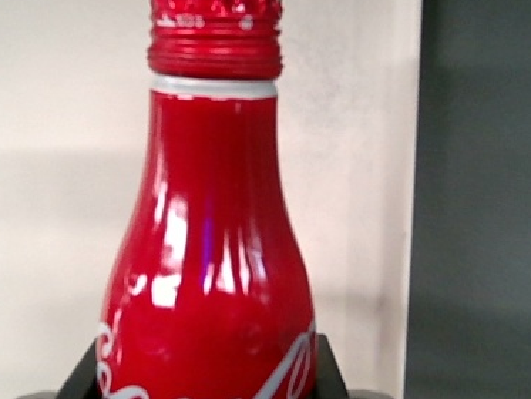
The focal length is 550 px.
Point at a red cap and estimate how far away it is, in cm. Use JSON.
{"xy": [214, 26], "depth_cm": 10.0}
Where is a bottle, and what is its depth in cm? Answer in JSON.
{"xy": [205, 342], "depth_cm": 10.3}
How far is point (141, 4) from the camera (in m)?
0.24
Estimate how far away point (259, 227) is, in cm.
10.5
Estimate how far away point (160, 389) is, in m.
0.10
